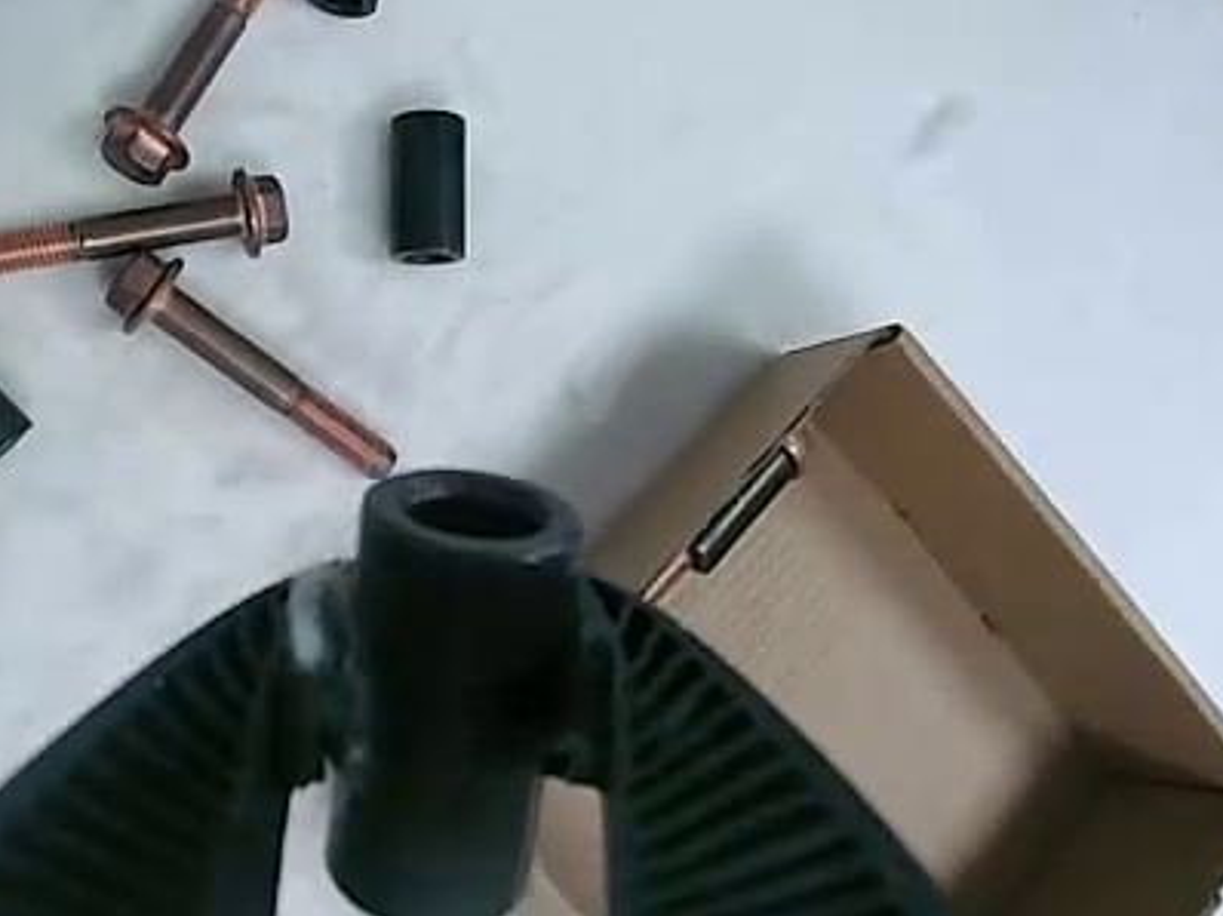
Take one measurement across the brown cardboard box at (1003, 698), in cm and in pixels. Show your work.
True size ≈ 16.2 cm
Edges: (715, 419), (1214, 902)
Size in pixels = sqrt((1214 - 715)^2 + (902 - 419)^2) = 694 px
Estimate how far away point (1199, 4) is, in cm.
42.8
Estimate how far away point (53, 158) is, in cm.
30.8
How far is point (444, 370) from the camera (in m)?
0.333
